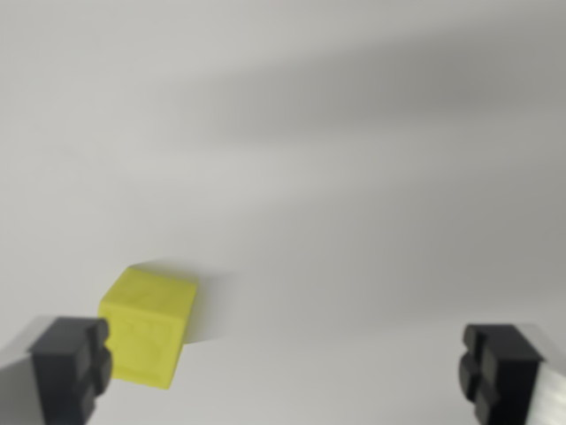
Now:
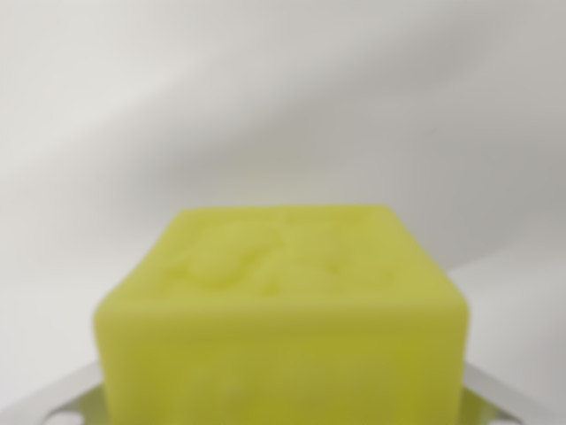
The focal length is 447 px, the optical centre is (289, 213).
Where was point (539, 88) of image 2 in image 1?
[277, 269]
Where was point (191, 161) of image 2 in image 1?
[123, 260]
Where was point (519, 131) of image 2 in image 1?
[267, 284]
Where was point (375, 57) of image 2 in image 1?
[212, 240]
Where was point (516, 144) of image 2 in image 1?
[265, 289]
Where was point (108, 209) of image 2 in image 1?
[78, 271]
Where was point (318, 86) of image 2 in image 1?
[186, 245]
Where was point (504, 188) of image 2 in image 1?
[258, 305]
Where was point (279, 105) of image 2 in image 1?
[168, 248]
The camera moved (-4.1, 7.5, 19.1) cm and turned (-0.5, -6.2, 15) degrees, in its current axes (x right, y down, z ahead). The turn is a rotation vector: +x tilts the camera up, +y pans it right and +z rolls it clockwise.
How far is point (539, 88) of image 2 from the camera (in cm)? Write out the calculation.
In image 1: (277, 269)
Lens distortion: small
Corrected for the turn = (277, 269) rotated by (0.5, 6.2, -15) degrees = (339, 260)
Disparity in x = 339 - 539 = -200 px
Pixels from centre = 339 - 289 = 50 px
Depth = (focal length · move right - pixels from centre · move ahead) / disparity = (447 · (-4.1) - 50 · 19.1) / (-200) = (-1832.7 - 955) / (-200) = -2787.7 / (-200) = 13.9 cm
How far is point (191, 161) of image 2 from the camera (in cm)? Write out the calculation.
In image 1: (123, 260)
Lens distortion: small
Corrected for the turn = (123, 260) rotated by (0.5, 6.2, -15) degrees = (192, 289)
Disparity in y = 289 - 161 = 128 px
Pixels from centre = 289 - 213 = 76 px
Depth = (focal length · move down - pixels from centre · move ahead) / disparity = (447 · 7.5 - 76 · 19.1) / 128 = (3352.5 - 1451.6) / 128 = 1900.9 / 128 = 14.9 cm
